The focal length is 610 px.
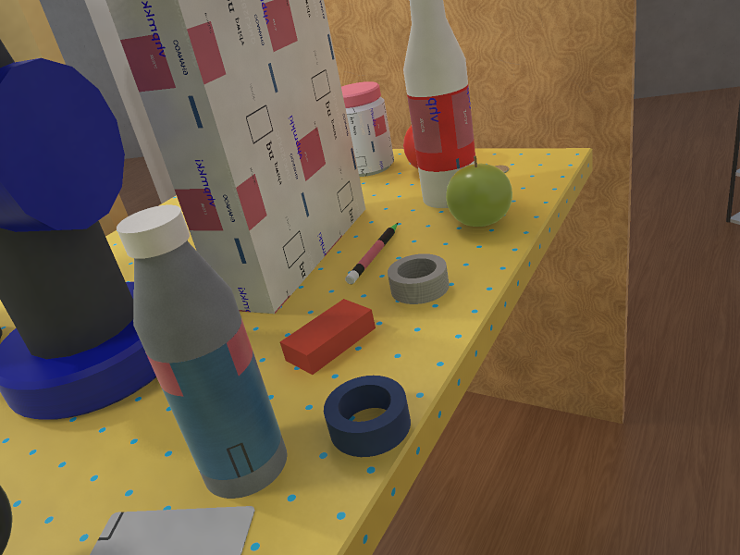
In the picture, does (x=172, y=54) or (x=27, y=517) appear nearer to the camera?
(x=27, y=517)

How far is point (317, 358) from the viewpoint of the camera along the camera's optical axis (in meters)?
0.43

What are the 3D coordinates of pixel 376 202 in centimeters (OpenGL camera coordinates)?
(0.8, 8.3, -67.6)

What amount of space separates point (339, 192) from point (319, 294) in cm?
12.8

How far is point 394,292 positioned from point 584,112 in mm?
542

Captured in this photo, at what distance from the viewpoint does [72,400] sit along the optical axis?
0.42m

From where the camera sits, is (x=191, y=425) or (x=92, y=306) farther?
(x=92, y=306)

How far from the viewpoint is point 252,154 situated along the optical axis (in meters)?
0.47

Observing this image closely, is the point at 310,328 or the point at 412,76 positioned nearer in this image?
the point at 310,328

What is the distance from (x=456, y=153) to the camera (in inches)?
23.59

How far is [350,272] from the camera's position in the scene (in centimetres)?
52.8

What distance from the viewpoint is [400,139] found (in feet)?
3.43

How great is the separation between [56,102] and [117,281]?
0.14m

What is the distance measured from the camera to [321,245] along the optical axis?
57.4 centimetres

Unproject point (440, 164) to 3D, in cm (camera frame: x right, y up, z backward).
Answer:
(7.0, 11.2, -60.5)

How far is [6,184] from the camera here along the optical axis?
1.145 feet

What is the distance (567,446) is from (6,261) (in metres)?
0.97
